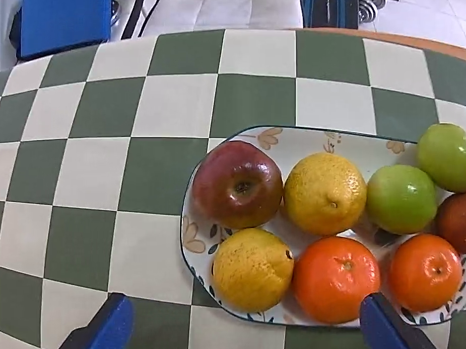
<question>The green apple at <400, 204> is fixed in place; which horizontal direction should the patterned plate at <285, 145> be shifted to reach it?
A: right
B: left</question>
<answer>A: right</answer>
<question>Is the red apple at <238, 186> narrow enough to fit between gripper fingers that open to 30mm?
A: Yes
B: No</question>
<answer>B: No</answer>
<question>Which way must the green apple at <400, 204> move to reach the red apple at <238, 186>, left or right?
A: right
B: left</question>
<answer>B: left</answer>
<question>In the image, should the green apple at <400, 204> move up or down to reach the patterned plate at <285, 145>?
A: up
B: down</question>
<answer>A: up</answer>
